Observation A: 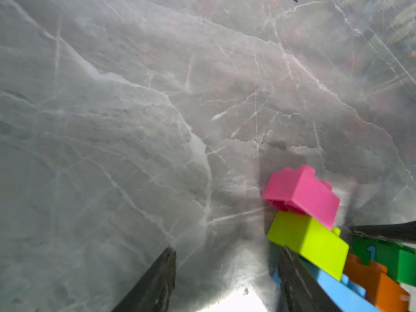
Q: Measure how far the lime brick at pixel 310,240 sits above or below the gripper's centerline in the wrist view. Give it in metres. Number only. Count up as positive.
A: 0.011
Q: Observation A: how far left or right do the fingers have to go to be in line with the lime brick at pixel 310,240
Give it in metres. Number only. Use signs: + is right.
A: 0.041
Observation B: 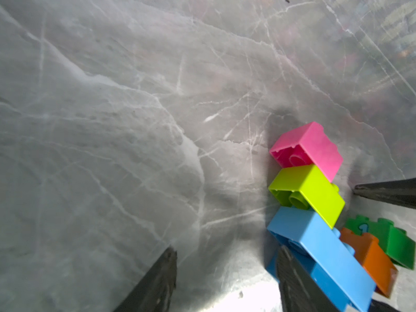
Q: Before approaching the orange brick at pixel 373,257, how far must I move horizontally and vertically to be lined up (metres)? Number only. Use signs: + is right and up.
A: 0.085, -0.009
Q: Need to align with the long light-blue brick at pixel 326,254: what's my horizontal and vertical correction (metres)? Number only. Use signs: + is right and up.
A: 0.050, 0.005
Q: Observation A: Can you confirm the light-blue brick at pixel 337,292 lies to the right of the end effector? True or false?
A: True.
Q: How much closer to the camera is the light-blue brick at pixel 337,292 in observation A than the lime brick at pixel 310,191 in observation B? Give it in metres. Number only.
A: 0.031
